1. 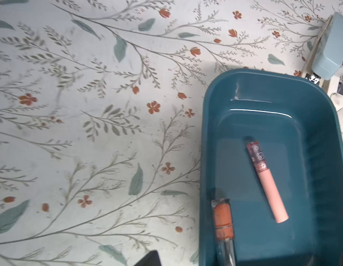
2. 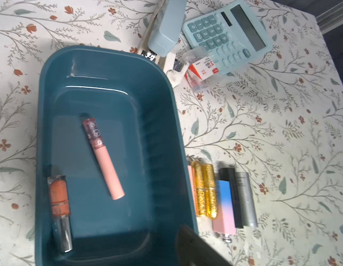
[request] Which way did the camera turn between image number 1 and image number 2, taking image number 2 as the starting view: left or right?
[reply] Left.
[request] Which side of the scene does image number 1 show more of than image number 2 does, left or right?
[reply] Left.
